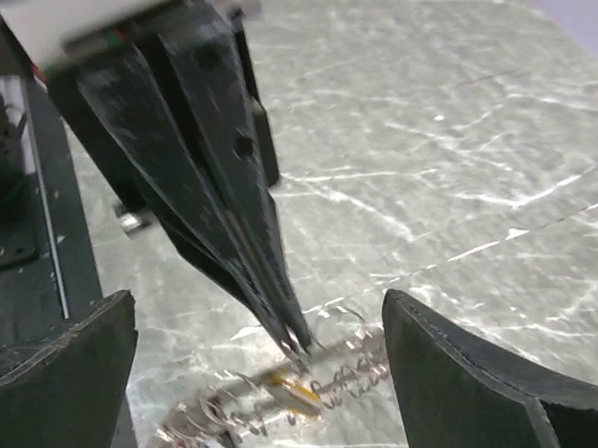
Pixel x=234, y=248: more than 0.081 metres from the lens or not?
Yes

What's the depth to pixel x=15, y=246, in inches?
18.3 inches.

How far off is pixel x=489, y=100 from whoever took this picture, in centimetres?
Somewhere near 63.7 centimetres.

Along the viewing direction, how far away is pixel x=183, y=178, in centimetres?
Looks like 16.7 centimetres.

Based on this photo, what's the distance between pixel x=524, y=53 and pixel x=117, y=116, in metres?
The distance is about 0.691 metres.

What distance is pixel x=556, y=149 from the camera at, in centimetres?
I'd estimate 59.3 centimetres.

